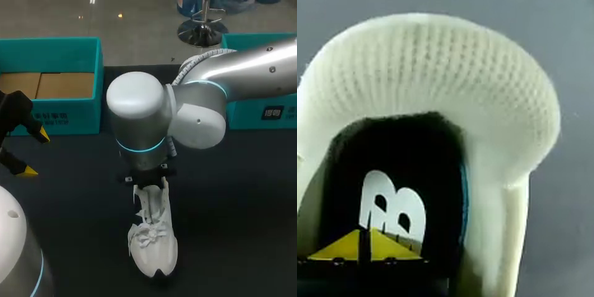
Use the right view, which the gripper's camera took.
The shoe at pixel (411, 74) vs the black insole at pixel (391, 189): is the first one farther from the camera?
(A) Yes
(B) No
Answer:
B
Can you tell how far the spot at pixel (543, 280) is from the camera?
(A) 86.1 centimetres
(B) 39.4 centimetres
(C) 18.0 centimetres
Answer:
C
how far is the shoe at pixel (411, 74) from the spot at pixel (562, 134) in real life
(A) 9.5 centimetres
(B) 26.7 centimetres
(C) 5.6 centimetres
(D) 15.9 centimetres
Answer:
D
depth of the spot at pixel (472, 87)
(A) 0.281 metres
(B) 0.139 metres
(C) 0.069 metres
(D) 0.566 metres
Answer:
C
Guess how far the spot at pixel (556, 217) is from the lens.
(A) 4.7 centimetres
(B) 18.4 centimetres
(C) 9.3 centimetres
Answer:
B
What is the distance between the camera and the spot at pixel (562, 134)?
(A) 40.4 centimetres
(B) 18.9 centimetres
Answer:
B
